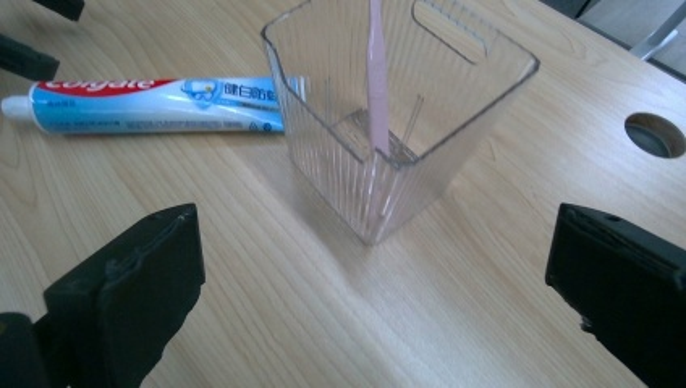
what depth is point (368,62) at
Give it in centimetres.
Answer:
about 20.6 centimetres
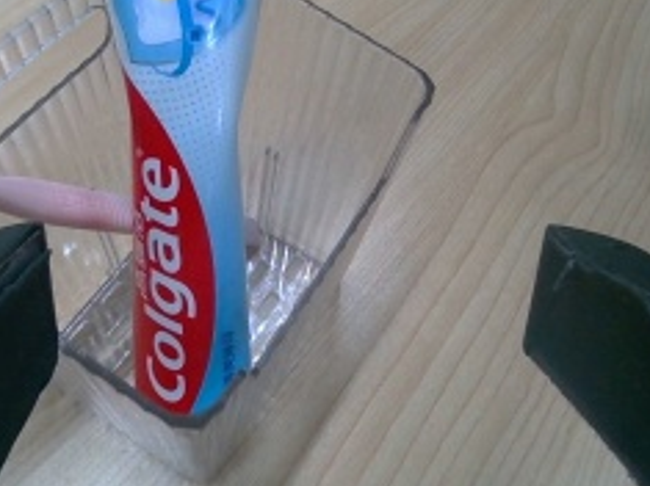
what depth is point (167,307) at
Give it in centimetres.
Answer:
about 15.8 centimetres
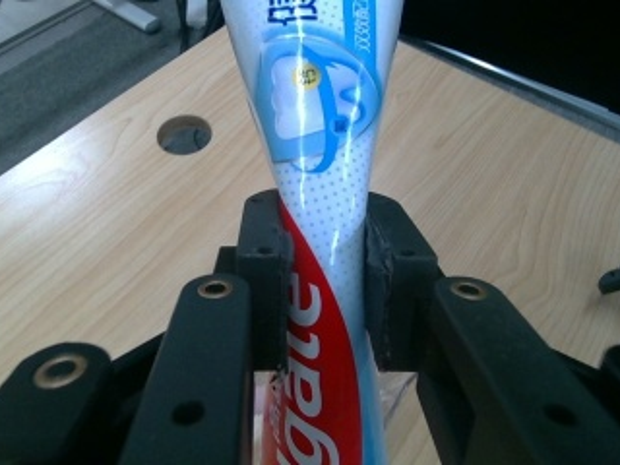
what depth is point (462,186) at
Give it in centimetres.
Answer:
about 36.5 centimetres
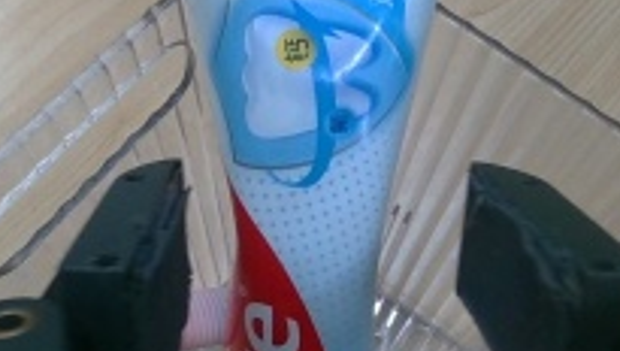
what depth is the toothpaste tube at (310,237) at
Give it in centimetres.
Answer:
about 10.0 centimetres
